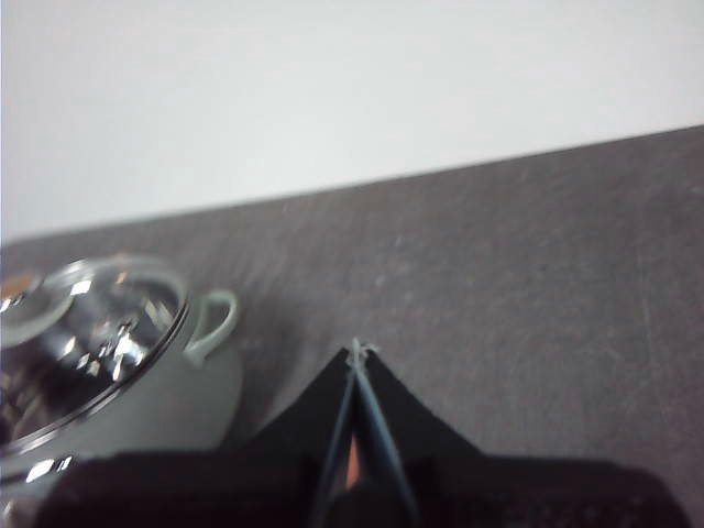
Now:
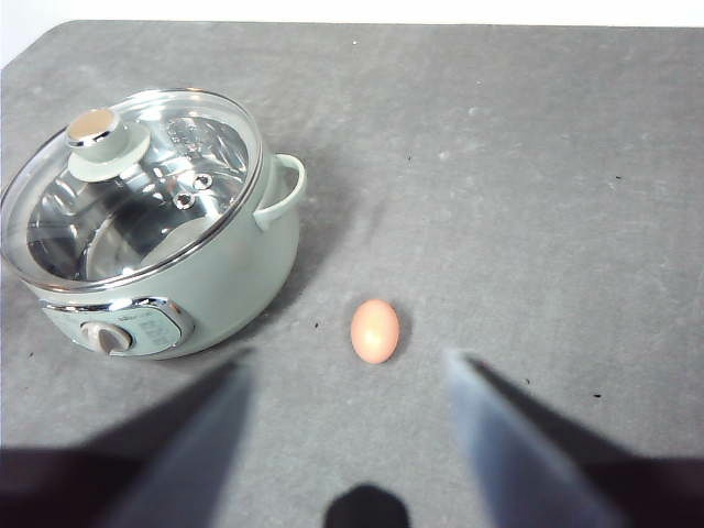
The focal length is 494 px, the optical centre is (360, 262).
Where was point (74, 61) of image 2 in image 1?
[15, 271]
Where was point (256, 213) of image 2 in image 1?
[186, 351]
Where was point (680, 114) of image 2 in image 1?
[581, 210]
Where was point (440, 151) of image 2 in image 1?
[375, 278]
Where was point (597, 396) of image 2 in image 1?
hidden
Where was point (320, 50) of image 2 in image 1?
[254, 220]
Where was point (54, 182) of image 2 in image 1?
out of view
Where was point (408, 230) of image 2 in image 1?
hidden
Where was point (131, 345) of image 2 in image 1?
hidden
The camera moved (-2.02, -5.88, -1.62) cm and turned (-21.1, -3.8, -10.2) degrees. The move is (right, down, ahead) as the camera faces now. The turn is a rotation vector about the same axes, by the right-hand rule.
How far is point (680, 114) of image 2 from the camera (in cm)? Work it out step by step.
In image 1: (581, 210)
Lens distortion: small
Corrected for the turn = (581, 210) rotated by (21.1, 3.8, 10.2) degrees = (671, 56)
Parallax in y = 56 - 114 = -58 px
Pixels from centre = 56 - 262 = -206 px
Depth = (focal length × move down - pixels from centre × move ahead) / parallax = (494 × (-5.88) - (-206) × (-1.62)) / (-58) = (-2904.72 - 333.72) / (-58) = -3238.44 / (-58) = 55.8 cm
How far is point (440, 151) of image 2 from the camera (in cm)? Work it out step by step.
In image 1: (375, 278)
Lens distortion: small
Corrected for the turn = (375, 278) rotated by (21.1, 3.8, 10.2) degrees = (424, 96)
Parallax in y = 96 - 151 = -55 px
Pixels from centre = 96 - 262 = -166 px
Depth = (focal length × move down - pixels from centre × move ahead) / parallax = (494 × (-5.88) - (-166) × (-1.62)) / (-55) = (-2904.72 - 268.92) / (-55) = -3173.64 / (-55) = 57.7 cm
